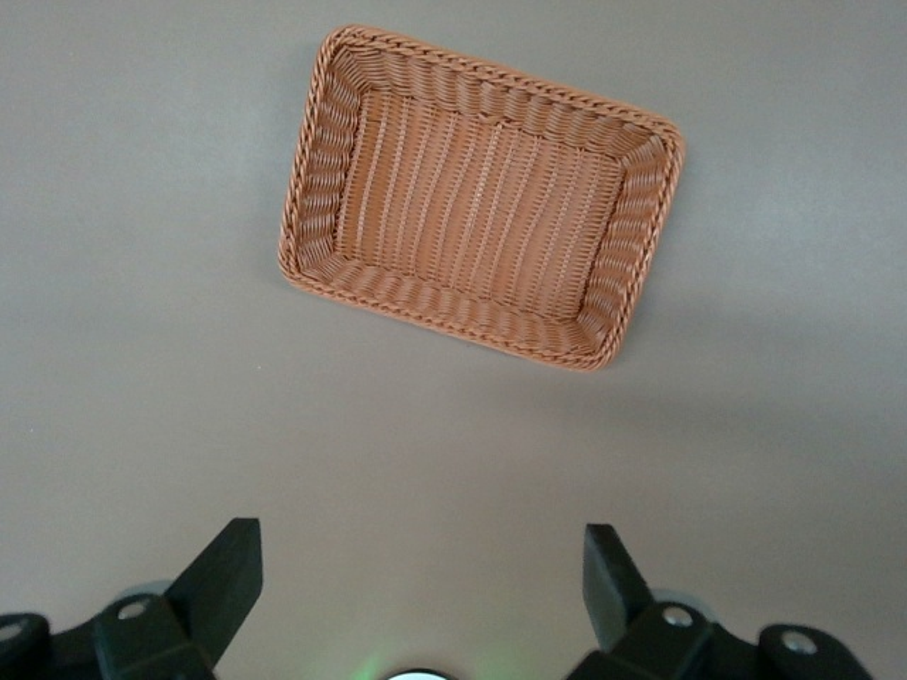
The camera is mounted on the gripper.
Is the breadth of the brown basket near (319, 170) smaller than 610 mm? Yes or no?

yes

